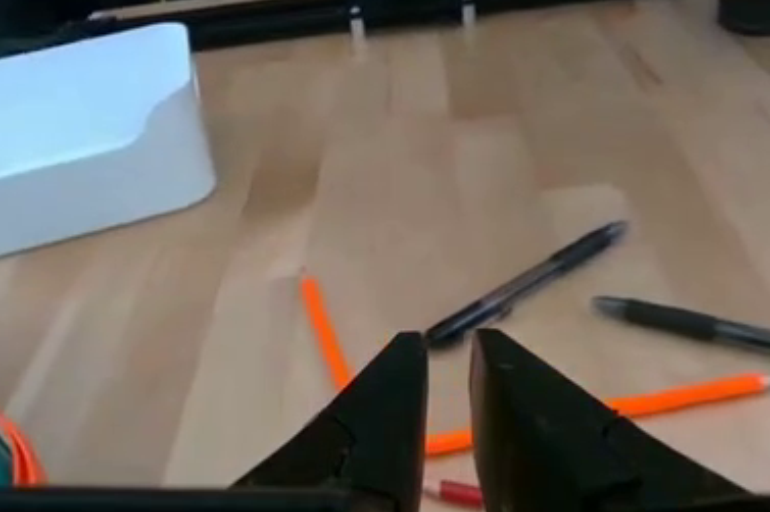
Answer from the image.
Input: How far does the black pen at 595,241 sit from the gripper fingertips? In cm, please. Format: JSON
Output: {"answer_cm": 25.9}
